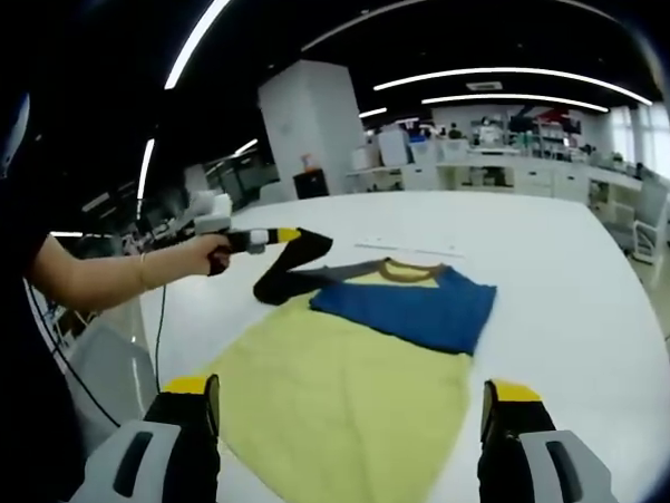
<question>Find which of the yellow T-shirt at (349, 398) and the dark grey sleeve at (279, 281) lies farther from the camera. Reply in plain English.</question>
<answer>Looking at the yellow T-shirt at (349, 398) and the dark grey sleeve at (279, 281), the one further back is the dark grey sleeve.</answer>
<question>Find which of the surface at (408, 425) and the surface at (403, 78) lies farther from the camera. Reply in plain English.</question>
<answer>Looking at the surface at (408, 425) and the surface at (403, 78), the one further back is the surface at (403, 78).</answer>
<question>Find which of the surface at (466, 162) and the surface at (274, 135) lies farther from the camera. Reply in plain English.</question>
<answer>Looking at the surface at (466, 162) and the surface at (274, 135), the one further back is the surface at (274, 135).</answer>
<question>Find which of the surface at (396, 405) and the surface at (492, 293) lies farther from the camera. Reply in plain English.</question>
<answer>Looking at the surface at (396, 405) and the surface at (492, 293), the one further back is the surface at (492, 293).</answer>
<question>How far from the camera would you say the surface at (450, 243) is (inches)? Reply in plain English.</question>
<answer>Relative to the camera, the surface at (450, 243) sits at a depth of 19.8 inches.</answer>
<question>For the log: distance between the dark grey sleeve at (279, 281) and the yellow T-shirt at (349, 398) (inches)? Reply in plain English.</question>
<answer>The distance from the dark grey sleeve at (279, 281) to the yellow T-shirt at (349, 398) is 12.4 inches.</answer>
